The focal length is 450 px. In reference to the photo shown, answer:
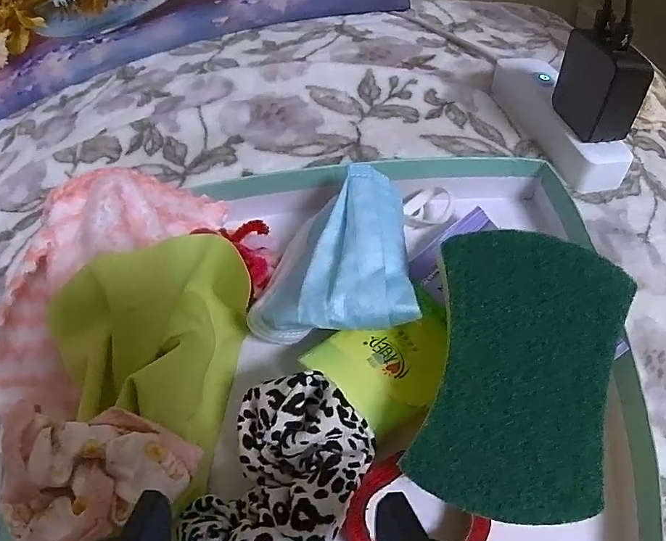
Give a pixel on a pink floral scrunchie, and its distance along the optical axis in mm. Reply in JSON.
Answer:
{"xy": [87, 481], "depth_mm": 121}

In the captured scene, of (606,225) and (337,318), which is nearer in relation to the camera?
(337,318)

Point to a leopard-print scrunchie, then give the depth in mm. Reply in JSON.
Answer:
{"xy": [289, 473], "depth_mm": 152}

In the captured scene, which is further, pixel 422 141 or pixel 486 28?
pixel 486 28

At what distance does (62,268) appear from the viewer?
0.192 metres

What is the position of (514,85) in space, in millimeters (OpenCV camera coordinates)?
(132, -140, 288)

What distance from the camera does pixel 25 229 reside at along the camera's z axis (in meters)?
0.279

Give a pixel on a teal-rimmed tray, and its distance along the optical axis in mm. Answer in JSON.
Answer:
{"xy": [645, 473], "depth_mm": 142}

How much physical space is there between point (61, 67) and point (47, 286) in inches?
13.13

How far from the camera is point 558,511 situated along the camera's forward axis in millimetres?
118

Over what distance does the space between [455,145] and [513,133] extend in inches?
1.96

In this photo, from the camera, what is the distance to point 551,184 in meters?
0.228

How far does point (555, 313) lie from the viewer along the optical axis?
0.455ft

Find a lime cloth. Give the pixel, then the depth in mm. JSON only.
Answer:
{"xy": [152, 328], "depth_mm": 173}

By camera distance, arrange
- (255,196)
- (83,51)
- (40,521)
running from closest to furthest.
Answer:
(40,521)
(255,196)
(83,51)

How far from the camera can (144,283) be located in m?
0.177

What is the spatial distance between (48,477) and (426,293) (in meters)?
0.166

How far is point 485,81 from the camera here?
0.322 metres

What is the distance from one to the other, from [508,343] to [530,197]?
14.4cm

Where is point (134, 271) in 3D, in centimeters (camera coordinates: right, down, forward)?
(-8.4, -0.2, 17.8)

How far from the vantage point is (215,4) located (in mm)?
375

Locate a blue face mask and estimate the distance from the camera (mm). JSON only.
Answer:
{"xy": [348, 263], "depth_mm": 164}

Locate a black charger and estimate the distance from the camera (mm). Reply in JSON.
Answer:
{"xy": [594, 88], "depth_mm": 214}
